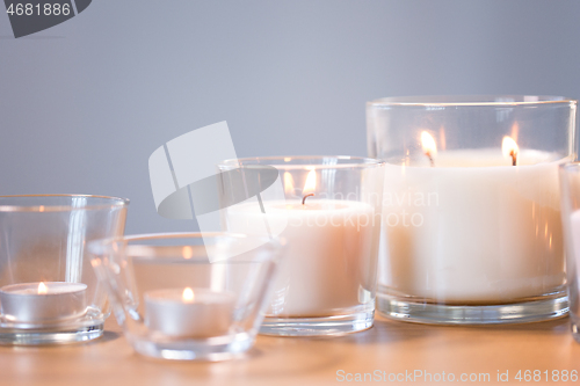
Q1. Depth to the white candle at (472, 227), please. Use cm. Answer in JSON.
A1. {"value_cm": 49.4}

Q2. Depth to the tall glass cylinder at (471, 205), please. Use cm. Answer in JSON.
A2. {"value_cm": 49.4}

Q3. Depth to the small tealight candle at (189, 312), please. Use cm. Answer in JSON.
A3. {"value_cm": 42.6}

Q4. Depth to the spot at (512, 278), please. Use cm. Answer in JSON.
A4. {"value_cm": 49.6}

Q5. Depth to the spot at (501, 259), please. Use cm. Answer in JSON.
A5. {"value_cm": 49.5}

